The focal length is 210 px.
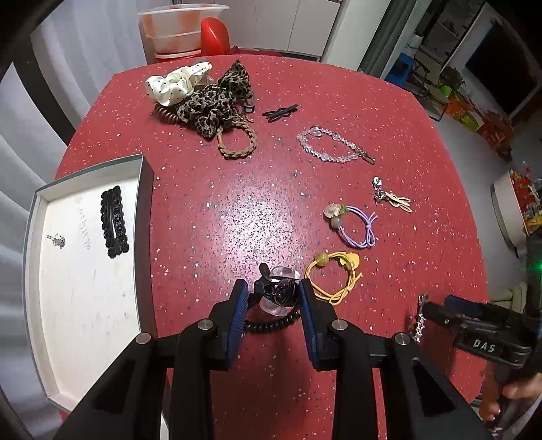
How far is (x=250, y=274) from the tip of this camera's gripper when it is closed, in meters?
0.061

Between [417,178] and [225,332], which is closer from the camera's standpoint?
[225,332]

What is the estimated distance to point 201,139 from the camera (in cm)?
22.8

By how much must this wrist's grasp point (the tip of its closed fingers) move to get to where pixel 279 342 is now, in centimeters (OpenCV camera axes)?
(0.7, 6.7, 4.0)

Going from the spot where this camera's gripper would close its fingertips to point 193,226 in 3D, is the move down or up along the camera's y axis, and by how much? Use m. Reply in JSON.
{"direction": "up", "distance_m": 0.039}

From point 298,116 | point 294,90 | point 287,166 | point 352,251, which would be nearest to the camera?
point 352,251

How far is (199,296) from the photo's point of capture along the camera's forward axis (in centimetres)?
17.5

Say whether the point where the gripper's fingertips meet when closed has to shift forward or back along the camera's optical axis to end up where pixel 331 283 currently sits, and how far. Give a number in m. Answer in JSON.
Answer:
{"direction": "forward", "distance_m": 0.064}

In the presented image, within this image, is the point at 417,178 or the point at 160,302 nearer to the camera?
the point at 160,302

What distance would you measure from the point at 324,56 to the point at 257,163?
1.707 m

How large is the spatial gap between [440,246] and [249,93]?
0.347 meters

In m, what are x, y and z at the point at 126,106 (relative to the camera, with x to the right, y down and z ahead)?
(-0.244, -0.208, 0.238)

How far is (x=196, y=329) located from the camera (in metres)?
0.071

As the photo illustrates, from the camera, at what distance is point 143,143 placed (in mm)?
218

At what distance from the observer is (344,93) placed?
0.307 meters

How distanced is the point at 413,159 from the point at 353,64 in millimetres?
1558

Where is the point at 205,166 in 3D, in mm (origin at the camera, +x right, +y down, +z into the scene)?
(-75, -72, 217)

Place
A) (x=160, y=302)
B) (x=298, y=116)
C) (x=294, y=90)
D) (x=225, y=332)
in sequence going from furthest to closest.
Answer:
1. (x=294, y=90)
2. (x=298, y=116)
3. (x=160, y=302)
4. (x=225, y=332)

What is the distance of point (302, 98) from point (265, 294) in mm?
302

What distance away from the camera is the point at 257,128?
0.245 m

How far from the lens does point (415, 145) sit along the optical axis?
29.3 centimetres

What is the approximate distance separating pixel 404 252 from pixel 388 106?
1.015ft

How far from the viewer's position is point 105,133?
0.708 feet

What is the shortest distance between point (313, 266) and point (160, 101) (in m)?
0.277

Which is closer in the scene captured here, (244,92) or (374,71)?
(244,92)

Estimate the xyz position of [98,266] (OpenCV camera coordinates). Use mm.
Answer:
(-184, 38, 160)

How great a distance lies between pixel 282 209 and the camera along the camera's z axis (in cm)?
21.3
